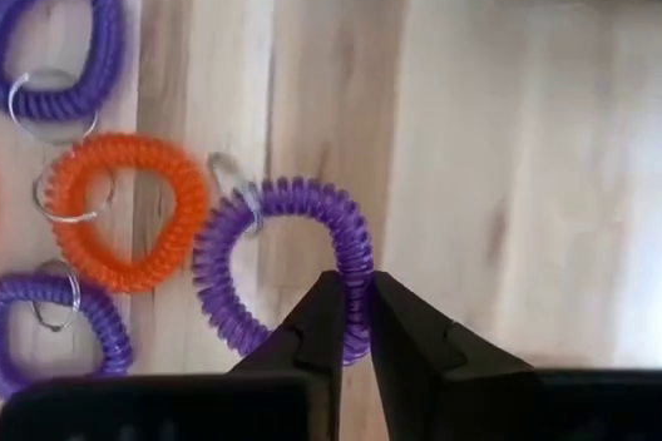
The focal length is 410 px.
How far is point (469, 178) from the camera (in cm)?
14.3
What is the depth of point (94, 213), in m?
0.138
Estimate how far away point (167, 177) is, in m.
0.134
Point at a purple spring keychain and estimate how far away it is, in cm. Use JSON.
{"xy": [69, 104], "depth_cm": 13.2}
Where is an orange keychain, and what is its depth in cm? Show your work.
Location: (108, 152)
Opposite edges: (86, 276), (155, 138)
Size in pixels = √((155 − 86)² + (276 − 138)²) = 154 px
Real size ≈ 5.2 cm
Depth = focal length × real size / size in pixels = 410 × 5.2 / 154 = 13.8 cm
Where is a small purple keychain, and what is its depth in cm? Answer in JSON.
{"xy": [39, 286], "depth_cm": 13.5}
